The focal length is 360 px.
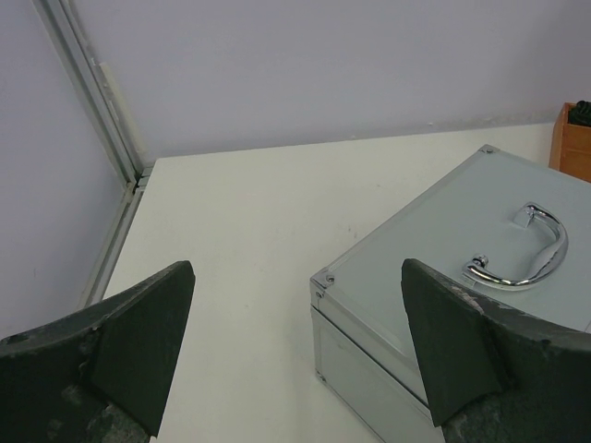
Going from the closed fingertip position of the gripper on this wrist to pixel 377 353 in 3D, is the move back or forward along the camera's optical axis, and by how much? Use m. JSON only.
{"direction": "forward", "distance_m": 0.082}

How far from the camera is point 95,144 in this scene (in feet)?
1.989

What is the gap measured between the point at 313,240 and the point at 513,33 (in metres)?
0.494

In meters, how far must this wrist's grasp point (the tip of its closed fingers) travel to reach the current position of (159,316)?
0.057

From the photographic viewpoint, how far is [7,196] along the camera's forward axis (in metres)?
0.405

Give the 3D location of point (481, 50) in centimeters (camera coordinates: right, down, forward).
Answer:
(31.2, -29.4, 61.5)

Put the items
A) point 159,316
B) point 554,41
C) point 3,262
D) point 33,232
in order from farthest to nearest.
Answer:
point 554,41, point 33,232, point 3,262, point 159,316

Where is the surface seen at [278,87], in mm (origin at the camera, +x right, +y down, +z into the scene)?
(-40, -236, 636)

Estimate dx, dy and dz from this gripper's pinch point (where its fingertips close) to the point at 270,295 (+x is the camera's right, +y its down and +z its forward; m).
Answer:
(-0.035, 0.071, 0.287)

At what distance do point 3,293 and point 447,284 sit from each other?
461 millimetres

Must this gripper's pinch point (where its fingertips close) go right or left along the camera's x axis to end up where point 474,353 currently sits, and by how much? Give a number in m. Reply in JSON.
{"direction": "right", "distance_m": 0.045}

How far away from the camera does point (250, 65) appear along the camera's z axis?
60.7 centimetres

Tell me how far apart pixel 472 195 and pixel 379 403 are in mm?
185

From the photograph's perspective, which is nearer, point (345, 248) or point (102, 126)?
point (345, 248)

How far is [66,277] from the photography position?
0.491 meters

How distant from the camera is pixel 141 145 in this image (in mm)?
696

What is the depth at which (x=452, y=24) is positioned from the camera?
58.4 cm

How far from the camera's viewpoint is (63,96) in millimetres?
524

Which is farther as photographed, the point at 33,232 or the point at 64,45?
the point at 64,45

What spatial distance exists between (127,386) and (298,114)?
632 mm

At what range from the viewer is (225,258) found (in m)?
0.483

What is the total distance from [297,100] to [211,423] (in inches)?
20.68

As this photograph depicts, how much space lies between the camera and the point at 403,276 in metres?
0.145

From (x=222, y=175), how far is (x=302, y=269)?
260mm

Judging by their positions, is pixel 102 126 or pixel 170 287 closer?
pixel 170 287

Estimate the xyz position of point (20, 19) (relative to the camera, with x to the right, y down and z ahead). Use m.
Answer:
(-0.356, -0.256, 0.455)

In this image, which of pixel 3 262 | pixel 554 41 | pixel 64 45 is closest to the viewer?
pixel 3 262
